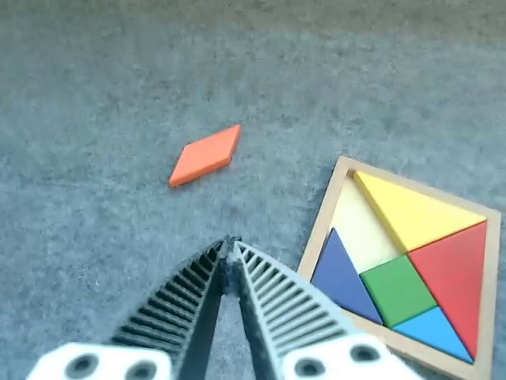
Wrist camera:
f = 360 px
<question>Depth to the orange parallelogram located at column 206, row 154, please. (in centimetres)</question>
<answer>~27.1 cm.</answer>
